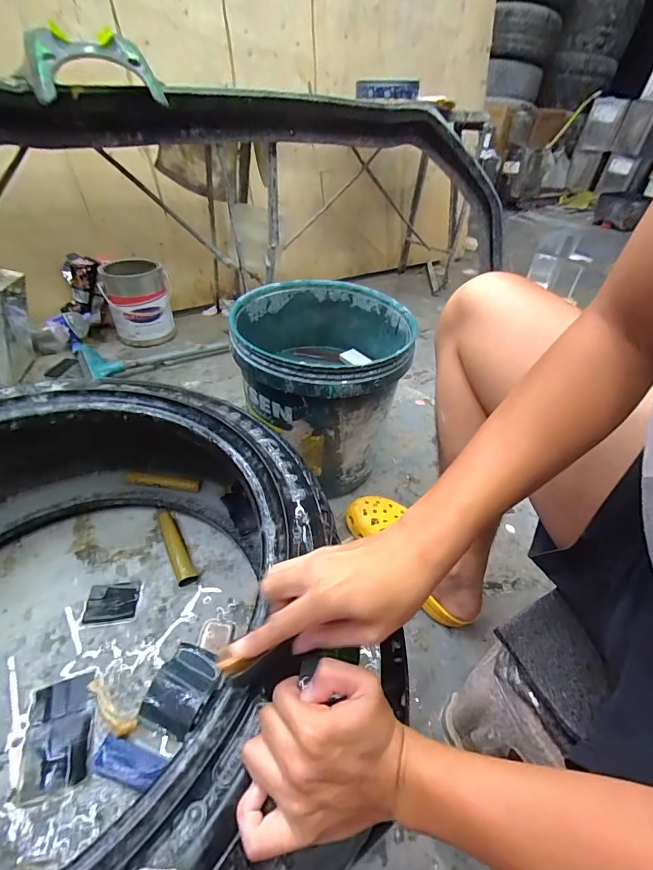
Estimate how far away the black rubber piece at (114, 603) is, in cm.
60.4
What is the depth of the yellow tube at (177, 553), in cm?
67.5
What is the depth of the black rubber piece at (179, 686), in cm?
51.5
